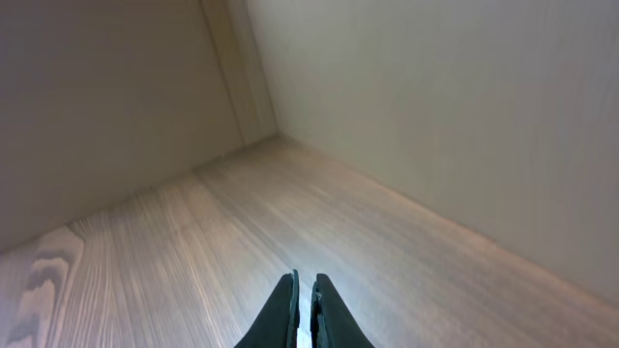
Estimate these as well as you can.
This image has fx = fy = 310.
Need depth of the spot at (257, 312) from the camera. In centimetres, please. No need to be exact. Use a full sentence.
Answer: From the lens, the spot at (257, 312) is about 42 cm away.
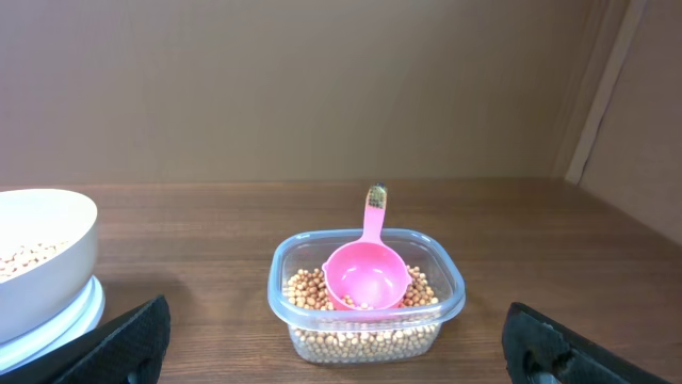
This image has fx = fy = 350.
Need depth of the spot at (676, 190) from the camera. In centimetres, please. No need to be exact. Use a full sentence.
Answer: From the lens, the spot at (676, 190) is about 50 cm away.
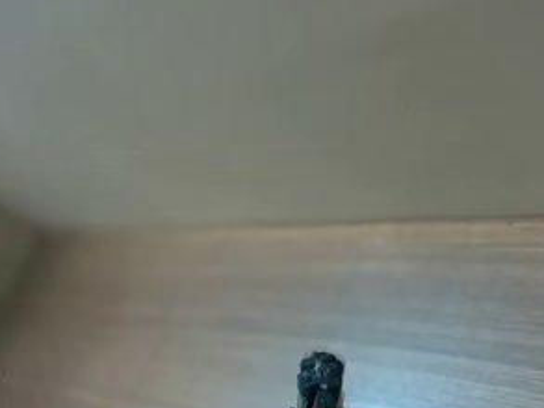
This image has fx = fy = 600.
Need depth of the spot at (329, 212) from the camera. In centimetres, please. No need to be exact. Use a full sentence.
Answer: From the lens, the spot at (329, 212) is about 48 cm away.
